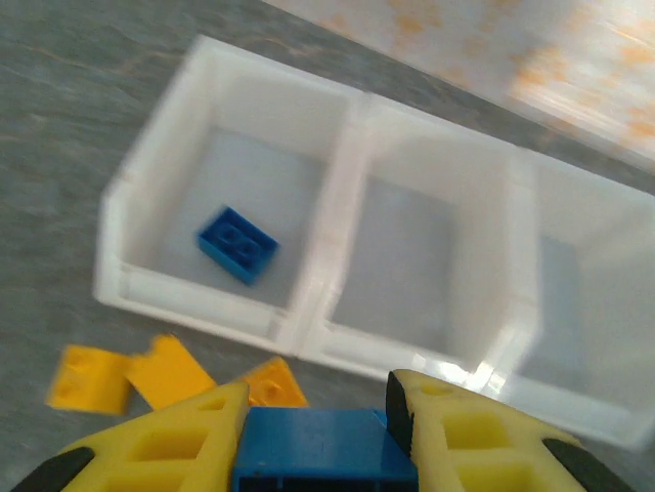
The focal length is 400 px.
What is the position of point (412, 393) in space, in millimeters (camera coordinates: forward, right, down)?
(78, 18, 29)

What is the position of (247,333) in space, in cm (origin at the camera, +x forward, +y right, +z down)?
(24.0, -4.5, 5.2)

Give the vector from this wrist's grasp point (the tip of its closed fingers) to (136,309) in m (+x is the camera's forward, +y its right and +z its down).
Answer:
(0.140, -0.109, 0.001)

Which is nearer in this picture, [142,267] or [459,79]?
[142,267]

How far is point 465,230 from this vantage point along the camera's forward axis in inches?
12.68

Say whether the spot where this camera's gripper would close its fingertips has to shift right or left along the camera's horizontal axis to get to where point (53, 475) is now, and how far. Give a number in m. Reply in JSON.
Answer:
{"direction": "left", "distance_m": 0.039}

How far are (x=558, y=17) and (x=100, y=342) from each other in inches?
18.67

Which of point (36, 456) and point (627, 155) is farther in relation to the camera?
point (627, 155)

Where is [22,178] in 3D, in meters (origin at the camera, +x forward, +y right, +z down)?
(0.282, -0.213, -0.048)

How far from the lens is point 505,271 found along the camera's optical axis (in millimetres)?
250

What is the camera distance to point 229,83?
0.951ft

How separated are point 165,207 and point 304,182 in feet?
0.368

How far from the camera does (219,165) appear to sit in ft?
1.048

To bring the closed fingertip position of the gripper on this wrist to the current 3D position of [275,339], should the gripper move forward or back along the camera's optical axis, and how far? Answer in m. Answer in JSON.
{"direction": "forward", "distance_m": 0.146}

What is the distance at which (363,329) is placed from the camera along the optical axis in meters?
0.290

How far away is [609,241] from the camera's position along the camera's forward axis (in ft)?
1.077

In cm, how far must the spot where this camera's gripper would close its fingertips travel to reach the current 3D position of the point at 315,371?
18.6

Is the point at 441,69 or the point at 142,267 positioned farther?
the point at 441,69

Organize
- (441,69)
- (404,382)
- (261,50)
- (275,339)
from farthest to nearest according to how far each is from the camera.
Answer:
(441,69) → (261,50) → (275,339) → (404,382)

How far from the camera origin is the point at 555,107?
0.450 m

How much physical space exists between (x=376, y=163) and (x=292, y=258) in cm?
10.8

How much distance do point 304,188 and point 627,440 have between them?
0.950ft

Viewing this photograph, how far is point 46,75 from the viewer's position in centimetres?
32.4

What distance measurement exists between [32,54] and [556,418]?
484 mm

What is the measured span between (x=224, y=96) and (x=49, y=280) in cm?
17.5

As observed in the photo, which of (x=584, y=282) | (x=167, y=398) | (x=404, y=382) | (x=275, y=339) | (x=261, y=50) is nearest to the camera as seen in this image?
(x=404, y=382)

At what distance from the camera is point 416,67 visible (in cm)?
45.3
